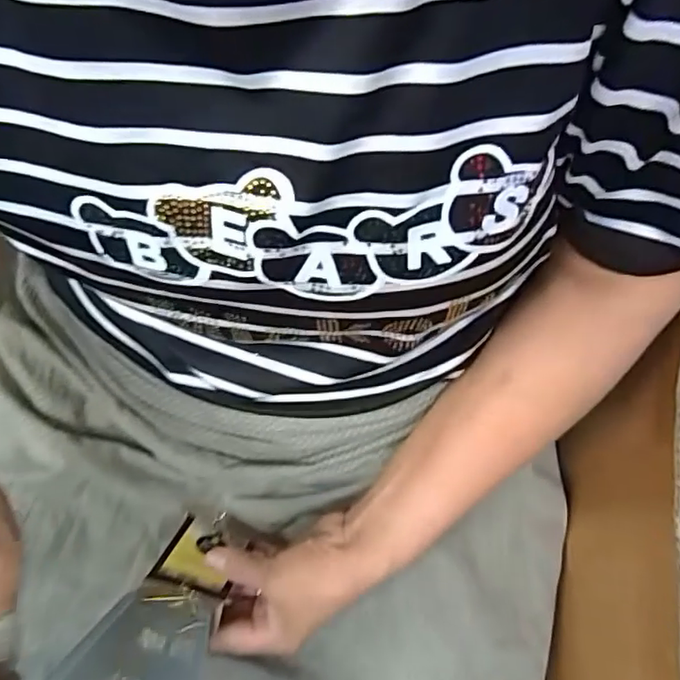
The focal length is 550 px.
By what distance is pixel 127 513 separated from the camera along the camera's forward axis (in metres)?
0.385

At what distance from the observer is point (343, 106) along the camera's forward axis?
17.7 centimetres

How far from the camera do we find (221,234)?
0.686ft

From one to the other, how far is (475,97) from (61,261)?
18.9 centimetres

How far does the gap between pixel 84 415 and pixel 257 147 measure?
0.918 feet

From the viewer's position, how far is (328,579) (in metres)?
0.308

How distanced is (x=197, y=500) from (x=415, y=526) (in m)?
0.191

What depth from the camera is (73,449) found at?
35.3cm

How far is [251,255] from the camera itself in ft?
0.693

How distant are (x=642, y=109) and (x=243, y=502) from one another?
0.356 metres

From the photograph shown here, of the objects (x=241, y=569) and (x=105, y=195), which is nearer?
(x=105, y=195)

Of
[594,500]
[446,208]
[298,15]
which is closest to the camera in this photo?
[298,15]

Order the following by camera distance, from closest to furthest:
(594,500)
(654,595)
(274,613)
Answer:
1. (654,595)
2. (274,613)
3. (594,500)

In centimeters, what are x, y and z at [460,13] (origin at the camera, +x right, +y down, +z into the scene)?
(3.1, -8.6, 16.2)

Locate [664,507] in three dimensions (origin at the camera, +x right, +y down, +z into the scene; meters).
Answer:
(0.167, 0.089, 0.287)

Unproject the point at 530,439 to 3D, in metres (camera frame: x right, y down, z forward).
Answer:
(0.105, 0.058, 0.310)

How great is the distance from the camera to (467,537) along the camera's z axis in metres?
0.364

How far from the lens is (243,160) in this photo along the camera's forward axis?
19.3 centimetres

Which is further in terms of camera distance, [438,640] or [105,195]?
[438,640]

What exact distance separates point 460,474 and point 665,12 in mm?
221

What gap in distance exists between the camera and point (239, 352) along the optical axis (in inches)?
11.18

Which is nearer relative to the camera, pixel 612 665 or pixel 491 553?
pixel 612 665

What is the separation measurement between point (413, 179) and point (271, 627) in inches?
10.80
